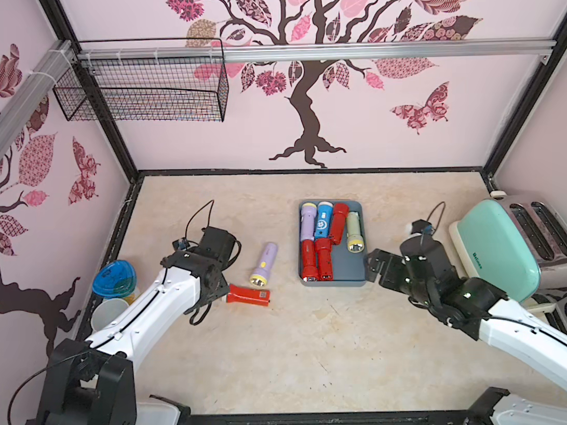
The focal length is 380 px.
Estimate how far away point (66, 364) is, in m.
0.419
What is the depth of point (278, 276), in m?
0.993
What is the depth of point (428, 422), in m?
0.770
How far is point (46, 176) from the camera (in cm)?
85.1
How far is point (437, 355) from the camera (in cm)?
89.0
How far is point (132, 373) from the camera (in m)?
0.460
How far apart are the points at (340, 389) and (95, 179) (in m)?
0.847
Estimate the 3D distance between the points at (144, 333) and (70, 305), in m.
0.595
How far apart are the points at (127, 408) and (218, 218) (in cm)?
70.7
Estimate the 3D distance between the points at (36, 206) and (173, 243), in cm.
31.5
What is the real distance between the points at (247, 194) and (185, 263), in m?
0.576
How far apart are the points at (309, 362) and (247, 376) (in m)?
0.141
